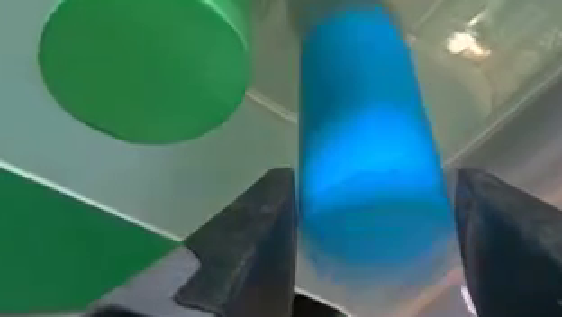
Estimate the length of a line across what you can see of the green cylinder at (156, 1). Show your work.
Actual span ~ 2.9 cm
Edges: (56, 1), (251, 1)
Apparent span = 251 - 56 = 195 px
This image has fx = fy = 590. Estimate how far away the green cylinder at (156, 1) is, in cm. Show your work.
Depth = focal length * actual span / apparent span = 590 * 2.9 / 195 = 8.8 cm
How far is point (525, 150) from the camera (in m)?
0.173
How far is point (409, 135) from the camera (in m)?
0.112
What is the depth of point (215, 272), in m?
0.067
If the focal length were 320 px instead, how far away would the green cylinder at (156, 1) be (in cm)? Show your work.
Depth = focal length * actual span / apparent span = 320 * 2.9 / 195 = 4.8 cm
